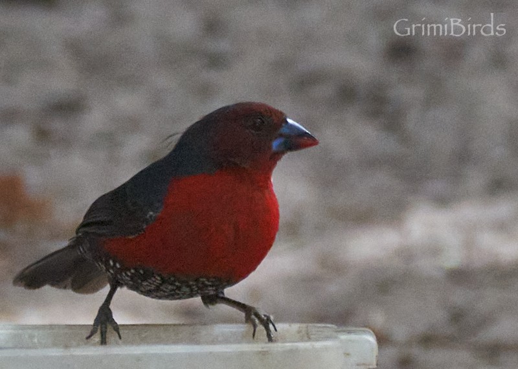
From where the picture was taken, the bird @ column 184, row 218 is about 0.432 meters away.
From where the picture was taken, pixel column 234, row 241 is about 0.431 meters away.
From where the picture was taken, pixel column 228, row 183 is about 0.443 meters away.
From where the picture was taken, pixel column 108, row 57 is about 0.608 meters away.
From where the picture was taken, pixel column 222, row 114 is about 0.463 meters away.
